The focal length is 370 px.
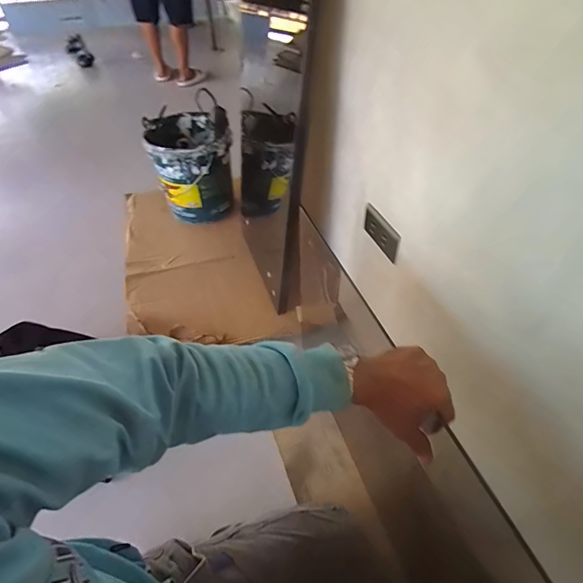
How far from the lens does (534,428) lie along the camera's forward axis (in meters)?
0.492

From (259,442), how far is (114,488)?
33.4 cm

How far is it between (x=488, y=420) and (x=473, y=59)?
49.4 centimetres

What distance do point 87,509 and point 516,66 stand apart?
1044 millimetres

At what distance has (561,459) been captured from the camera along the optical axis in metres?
0.459

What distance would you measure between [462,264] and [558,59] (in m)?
0.267

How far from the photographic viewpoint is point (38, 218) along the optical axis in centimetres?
160.6

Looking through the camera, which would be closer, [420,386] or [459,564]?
[420,386]

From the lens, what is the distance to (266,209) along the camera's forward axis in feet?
5.354

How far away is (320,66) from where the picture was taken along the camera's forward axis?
27.75 inches

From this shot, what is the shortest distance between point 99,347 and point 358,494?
68.7 centimetres

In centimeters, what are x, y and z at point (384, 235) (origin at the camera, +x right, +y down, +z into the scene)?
(18.3, -10.9, 73.6)

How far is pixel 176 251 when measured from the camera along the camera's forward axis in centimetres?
144.6

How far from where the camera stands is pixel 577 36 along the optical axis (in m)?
0.319

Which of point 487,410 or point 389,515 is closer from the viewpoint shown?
point 487,410

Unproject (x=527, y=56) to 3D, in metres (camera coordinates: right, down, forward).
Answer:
(0.232, -0.232, 0.369)

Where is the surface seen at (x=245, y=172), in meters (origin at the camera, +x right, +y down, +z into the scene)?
(-0.170, -0.442, 1.385)

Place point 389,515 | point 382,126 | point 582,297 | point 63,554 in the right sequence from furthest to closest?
point 389,515
point 382,126
point 582,297
point 63,554

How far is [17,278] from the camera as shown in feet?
4.966

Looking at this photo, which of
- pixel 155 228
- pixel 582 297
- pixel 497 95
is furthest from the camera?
pixel 155 228

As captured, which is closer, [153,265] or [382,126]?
[382,126]

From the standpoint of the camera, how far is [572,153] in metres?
0.351

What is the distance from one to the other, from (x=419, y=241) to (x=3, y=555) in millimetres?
626
